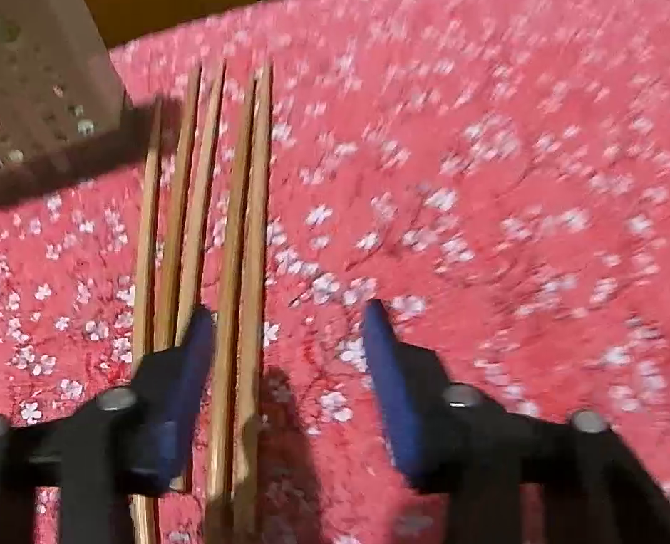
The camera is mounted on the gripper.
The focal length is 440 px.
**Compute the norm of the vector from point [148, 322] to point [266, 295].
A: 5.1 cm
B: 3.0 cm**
A

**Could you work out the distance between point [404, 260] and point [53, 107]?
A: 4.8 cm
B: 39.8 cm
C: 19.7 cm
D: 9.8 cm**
C

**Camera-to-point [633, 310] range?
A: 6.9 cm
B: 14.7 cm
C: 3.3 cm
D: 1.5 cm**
B

